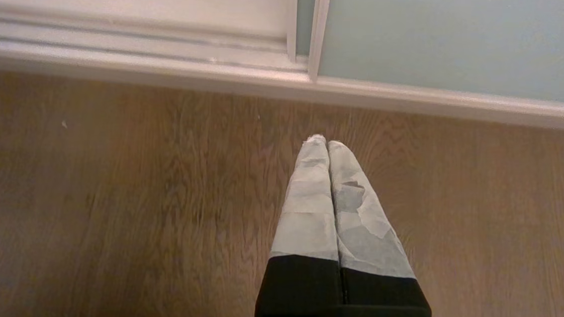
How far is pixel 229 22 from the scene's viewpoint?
2.237 feet

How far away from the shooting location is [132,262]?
643 millimetres

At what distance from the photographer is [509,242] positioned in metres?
0.663

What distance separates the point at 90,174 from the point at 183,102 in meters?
0.243

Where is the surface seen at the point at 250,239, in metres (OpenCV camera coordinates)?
(-0.063, 0.165, 0.654)

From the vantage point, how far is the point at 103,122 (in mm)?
715

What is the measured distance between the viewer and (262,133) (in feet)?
2.325

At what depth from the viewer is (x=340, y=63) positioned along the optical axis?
582 mm

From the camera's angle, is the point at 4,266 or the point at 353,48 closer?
the point at 353,48

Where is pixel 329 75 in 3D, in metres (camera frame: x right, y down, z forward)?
(0.094, -0.162, 0.631)

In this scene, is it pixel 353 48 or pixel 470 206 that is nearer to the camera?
pixel 353 48

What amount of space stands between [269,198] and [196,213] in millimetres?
153

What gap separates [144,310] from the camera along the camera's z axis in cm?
62.1

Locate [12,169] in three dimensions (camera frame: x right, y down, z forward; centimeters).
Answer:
(-56.0, 2.4, 69.0)

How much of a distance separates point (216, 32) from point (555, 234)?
84.9 centimetres

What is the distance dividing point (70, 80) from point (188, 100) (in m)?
0.269

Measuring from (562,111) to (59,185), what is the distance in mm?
1058

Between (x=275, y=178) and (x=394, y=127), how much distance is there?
0.956 feet

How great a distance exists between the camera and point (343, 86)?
652 millimetres

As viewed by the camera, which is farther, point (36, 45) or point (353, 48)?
point (36, 45)

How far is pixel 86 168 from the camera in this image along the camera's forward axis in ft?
2.264
